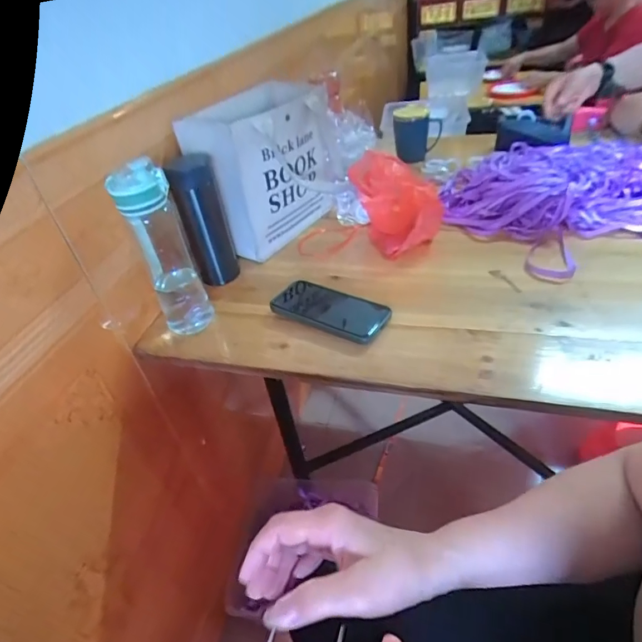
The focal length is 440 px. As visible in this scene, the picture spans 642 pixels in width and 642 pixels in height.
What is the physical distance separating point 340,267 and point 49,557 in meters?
0.546

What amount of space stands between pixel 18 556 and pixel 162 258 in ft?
1.272

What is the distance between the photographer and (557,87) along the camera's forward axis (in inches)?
39.48

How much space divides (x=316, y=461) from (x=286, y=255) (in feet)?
1.954

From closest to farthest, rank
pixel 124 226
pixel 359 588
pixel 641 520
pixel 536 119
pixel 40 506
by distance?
pixel 359 588, pixel 641 520, pixel 40 506, pixel 124 226, pixel 536 119

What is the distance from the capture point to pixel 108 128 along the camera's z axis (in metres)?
0.708

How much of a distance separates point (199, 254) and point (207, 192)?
3.87 inches

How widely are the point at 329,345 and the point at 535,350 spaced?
0.826ft

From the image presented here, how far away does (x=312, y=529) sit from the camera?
31.1 cm

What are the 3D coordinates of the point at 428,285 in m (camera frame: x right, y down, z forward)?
(0.158, -0.053, 0.641)

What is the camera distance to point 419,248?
28.01 inches

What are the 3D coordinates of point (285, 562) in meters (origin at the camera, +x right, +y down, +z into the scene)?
(-0.028, 0.190, 0.346)

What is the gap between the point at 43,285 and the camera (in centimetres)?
47.5

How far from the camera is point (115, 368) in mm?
600

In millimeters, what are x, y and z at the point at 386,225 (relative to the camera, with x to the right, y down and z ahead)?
(123, -178, 817)

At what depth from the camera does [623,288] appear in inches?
23.47

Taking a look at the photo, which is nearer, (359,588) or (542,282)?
(359,588)

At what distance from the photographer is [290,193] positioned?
759mm

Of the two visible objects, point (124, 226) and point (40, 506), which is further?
point (124, 226)

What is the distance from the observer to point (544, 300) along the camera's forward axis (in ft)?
1.950

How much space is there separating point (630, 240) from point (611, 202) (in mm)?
78

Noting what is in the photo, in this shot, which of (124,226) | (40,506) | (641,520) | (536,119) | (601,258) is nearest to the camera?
(641,520)

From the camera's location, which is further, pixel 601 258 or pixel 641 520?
pixel 601 258
